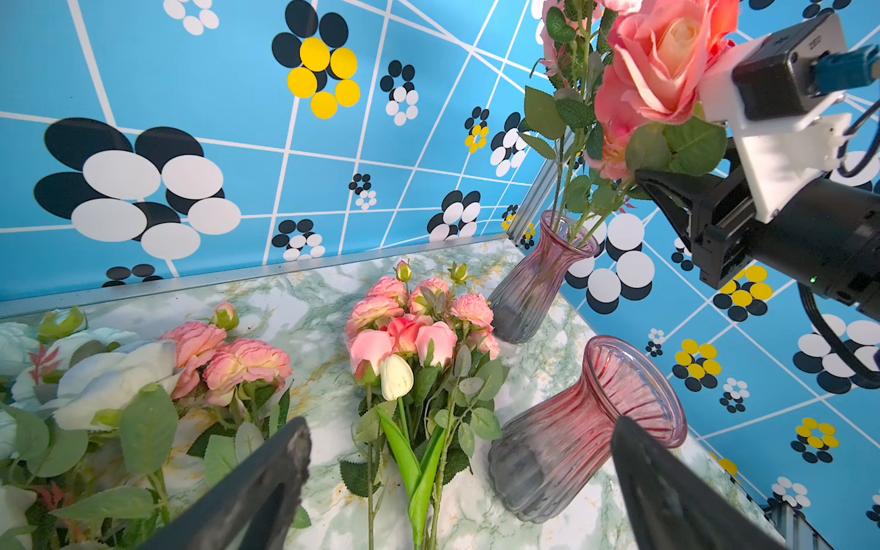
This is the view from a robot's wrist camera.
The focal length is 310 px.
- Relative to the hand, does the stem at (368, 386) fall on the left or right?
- left
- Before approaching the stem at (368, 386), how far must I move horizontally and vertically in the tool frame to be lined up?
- left 10.1 cm, down 20.0 cm
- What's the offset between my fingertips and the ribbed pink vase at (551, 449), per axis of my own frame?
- right 10.2 cm, down 22.7 cm, forward 14.2 cm
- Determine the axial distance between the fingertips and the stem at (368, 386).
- about 19.6 cm
